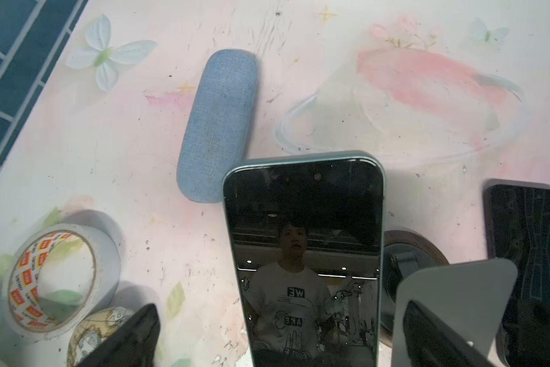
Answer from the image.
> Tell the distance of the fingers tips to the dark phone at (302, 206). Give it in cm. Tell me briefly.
The gap from the gripper tips to the dark phone at (302, 206) is around 4.0 cm.
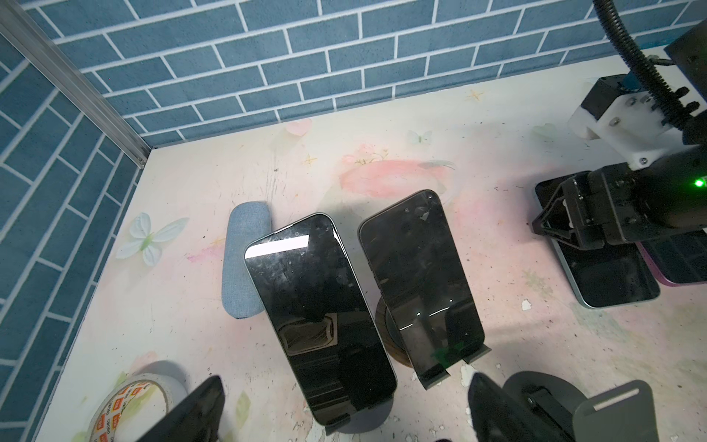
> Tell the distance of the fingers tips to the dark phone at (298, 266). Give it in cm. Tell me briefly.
The gap from the gripper tips to the dark phone at (298, 266) is around 9.9 cm.
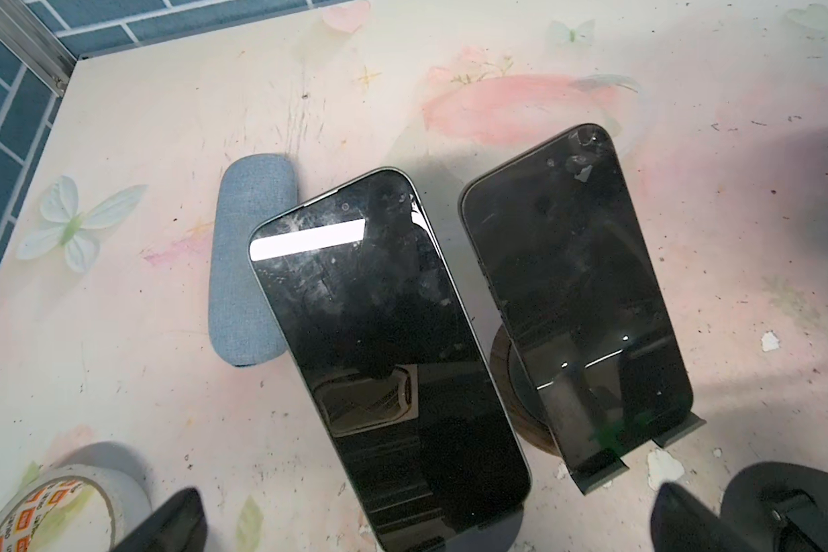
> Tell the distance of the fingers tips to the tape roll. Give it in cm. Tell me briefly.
The gap from the gripper tips to the tape roll is around 31.0 cm.
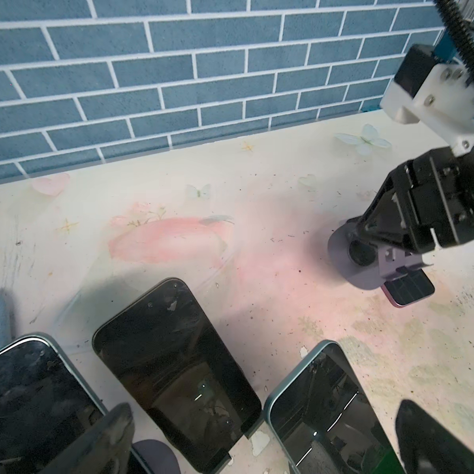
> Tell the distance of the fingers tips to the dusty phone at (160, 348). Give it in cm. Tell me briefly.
The gap from the gripper tips to the dusty phone at (160, 348) is around 12.6 cm.
